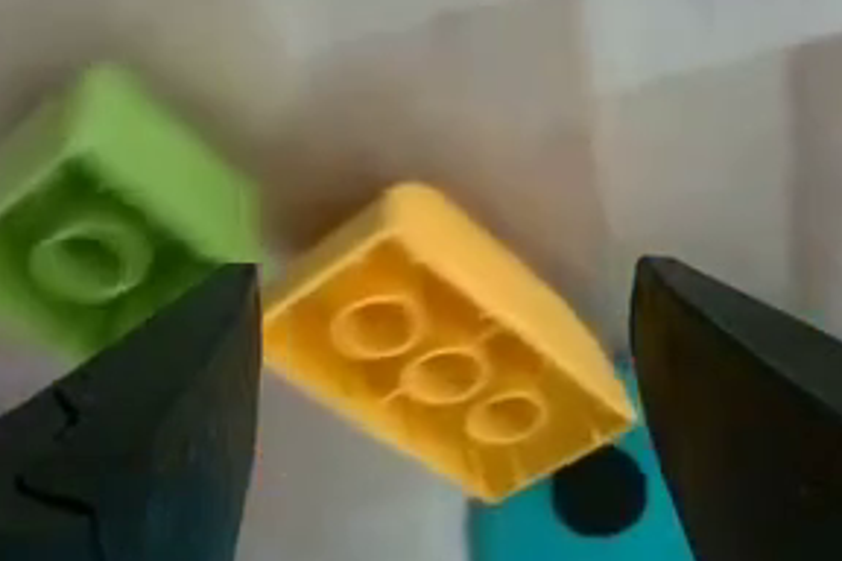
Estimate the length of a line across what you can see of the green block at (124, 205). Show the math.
True size: about 3.7 cm
Edge pixels: (16, 326), (189, 133)
Apparent size = sqrt((189 - 16)^2 + (326 - 133)^2) = 259 px
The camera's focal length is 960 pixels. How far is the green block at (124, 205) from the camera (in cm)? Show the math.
Depth = focal length * true size / apparent size = 960 * 3.7 / 259 = 13.7 cm
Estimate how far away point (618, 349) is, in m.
0.183
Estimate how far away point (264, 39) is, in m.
0.136
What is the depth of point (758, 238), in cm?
16.9
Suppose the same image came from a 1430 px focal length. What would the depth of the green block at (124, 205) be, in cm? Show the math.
Depth = focal length * true size / apparent size = 1430 * 3.7 / 259 = 20.4 cm
